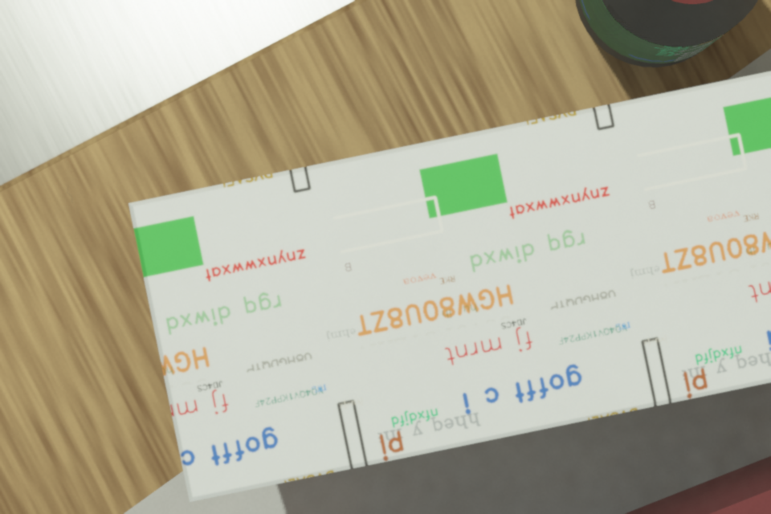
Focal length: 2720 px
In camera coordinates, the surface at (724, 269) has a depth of 51.1 centimetres.
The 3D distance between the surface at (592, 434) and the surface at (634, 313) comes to 27.8 centimetres.
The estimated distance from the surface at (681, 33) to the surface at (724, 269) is 20.3 centimetres.
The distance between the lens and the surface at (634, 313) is 51.1 centimetres.
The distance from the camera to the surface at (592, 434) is 78.5 centimetres.
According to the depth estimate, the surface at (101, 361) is 78.6 centimetres from the camera.
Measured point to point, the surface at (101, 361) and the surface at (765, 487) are 19.7 centimetres apart.
